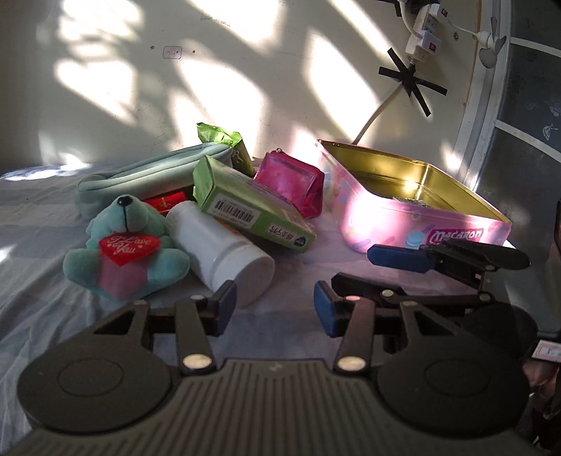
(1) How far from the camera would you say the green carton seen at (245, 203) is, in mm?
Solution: The camera is 225 millimetres from the green carton seen at (245, 203).
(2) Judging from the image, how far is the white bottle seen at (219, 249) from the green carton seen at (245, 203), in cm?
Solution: Approximately 5.1 centimetres.
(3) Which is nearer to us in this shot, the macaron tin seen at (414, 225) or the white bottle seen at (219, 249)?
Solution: The white bottle, I think.
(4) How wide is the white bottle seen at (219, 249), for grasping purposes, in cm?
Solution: roughly 4.8 centimetres
